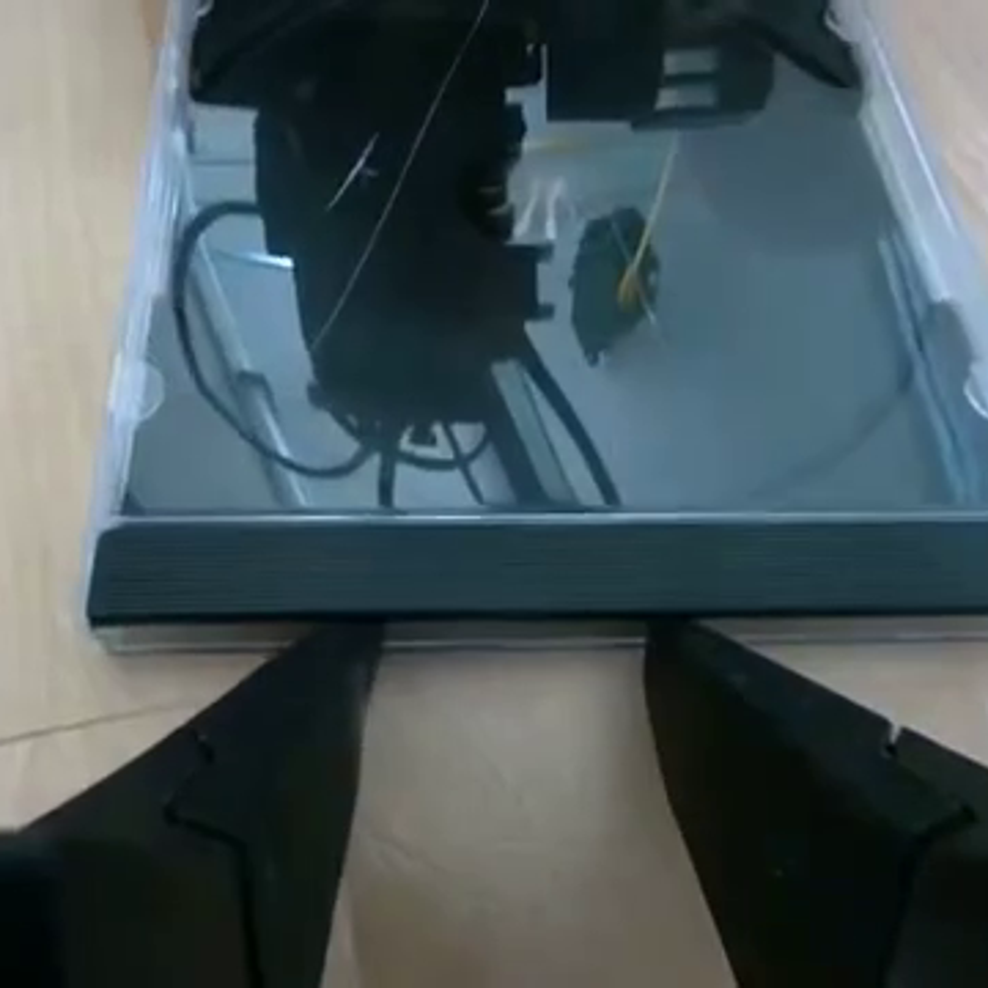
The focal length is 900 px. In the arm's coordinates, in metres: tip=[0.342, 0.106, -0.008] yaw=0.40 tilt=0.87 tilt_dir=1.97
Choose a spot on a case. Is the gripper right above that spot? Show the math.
Case: pixel (563, 369)
Where the gripper would land: (503, 655)
Offset right in the image ≈ 0.010 m
Offset up in the image ≈ 0.042 m
Image right, in the arm's axes = (cos(yaw), sin(yaw)) = (cos(0.40), sin(0.40)) = (0.921, 0.389)
Image up, in the arm's axes = (-sin(yaw), cos(yaw)) = (-0.389, 0.921)
Move = offset right * image right + offset up * image up = 0.010 * (0.921, 0.389) + 0.042 * (-0.389, 0.921) = (-0.007, 0.043) m
New position = tip + move = (0.342, 0.106) + (-0.007, 0.043) = (0.335, 0.149) m
Distance to move = sqrt((-0.007)^2 + 0.043^2) = 0.044 m
Lined up (within 0.02 m)? 0.044 >= 0.02, so no
